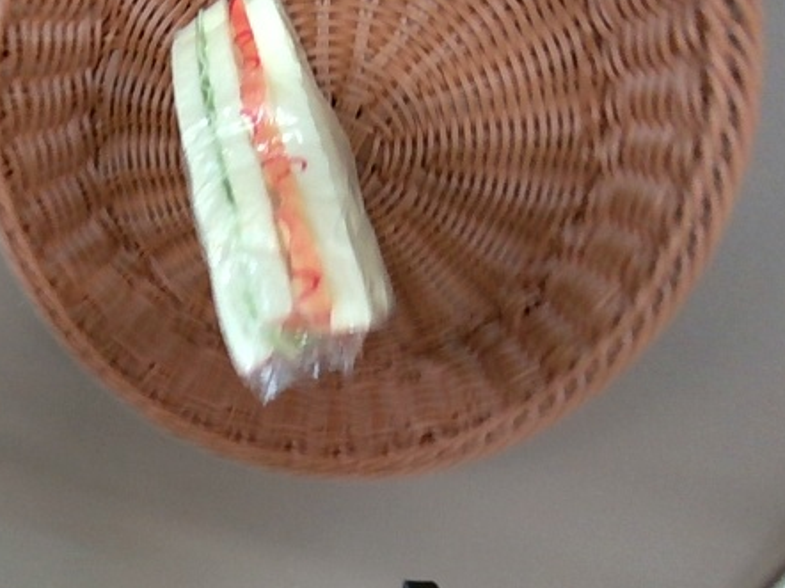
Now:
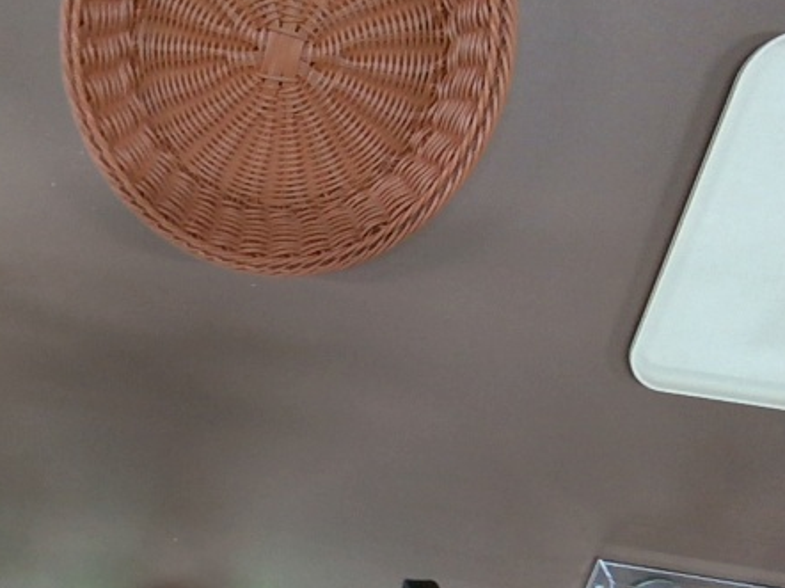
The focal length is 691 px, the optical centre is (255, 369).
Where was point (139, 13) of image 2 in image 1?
[110, 41]
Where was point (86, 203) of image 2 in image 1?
[10, 295]
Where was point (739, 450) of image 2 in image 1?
out of view
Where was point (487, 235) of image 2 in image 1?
[585, 442]
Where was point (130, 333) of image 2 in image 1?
[60, 466]
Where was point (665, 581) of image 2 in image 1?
out of view
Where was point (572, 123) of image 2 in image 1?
[759, 319]
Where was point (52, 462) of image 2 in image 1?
out of view
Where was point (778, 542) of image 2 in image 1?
out of view
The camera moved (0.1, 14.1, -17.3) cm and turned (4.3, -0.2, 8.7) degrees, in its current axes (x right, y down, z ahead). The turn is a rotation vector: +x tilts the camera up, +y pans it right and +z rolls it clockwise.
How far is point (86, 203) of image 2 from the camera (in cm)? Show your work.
Same point in image 1: (10, 295)
Lens distortion: small
With the camera's turn undone = (10, 295) rotated by (-4.3, 0.2, -8.7) degrees = (9, 384)
Parallax in y = 384 − 203 = 181 px
Pixels from centre = 384 − 369 = 15 px
Depth = (focal length × move down − pixels from centre × move ahead) ÷ parallax = (691 × 14.1 − 15 × (-17.3)) ÷ 181 = (9743.1 − (-259.5)) ÷ 181 = 10002.6 ÷ 181 = 55.3 cm
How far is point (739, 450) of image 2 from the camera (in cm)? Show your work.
Same point in image 1: out of view, so can't triangulate
Estimated depth ≈ 57.8 cm
